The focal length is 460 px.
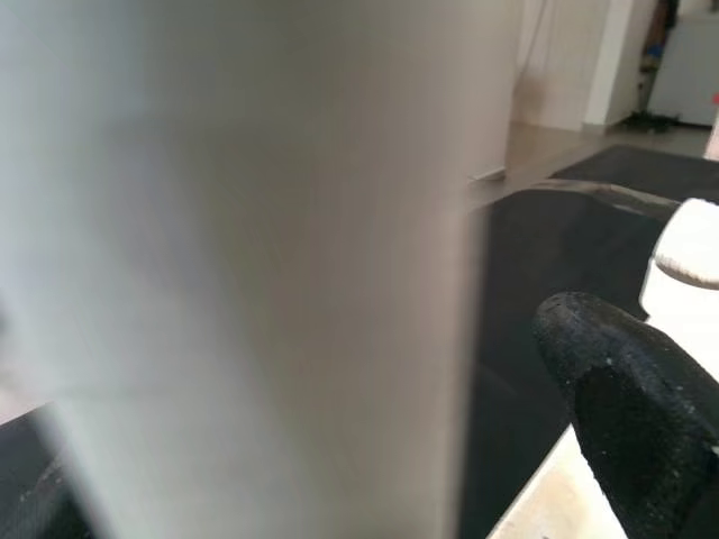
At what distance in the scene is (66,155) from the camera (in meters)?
0.079

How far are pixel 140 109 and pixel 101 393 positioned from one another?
0.151 feet

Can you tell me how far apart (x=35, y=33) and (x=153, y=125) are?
0.024 metres

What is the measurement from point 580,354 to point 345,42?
0.060 meters

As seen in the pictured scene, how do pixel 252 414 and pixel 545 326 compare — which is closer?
pixel 252 414

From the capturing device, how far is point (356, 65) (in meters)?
0.081

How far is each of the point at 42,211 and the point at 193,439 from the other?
0.178 ft

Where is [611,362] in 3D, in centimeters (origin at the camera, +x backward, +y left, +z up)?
(-6.9, -3.8, -1.5)

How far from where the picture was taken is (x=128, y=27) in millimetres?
73

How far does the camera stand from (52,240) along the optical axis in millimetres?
84

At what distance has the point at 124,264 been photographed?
0.271 ft

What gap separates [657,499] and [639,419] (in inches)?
0.42

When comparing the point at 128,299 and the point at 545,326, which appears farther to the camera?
the point at 545,326

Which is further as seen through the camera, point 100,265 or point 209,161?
point 100,265

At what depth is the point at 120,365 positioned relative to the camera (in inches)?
2.37

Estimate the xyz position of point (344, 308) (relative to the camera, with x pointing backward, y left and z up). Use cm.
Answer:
(-6.3, 0.2, -0.6)

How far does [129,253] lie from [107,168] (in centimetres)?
1.5

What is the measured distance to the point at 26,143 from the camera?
0.260 feet

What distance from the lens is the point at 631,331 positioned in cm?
7.3

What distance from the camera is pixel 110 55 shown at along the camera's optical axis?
7.5cm

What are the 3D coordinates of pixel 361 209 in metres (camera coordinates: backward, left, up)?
(-0.063, 0.000, 0.008)
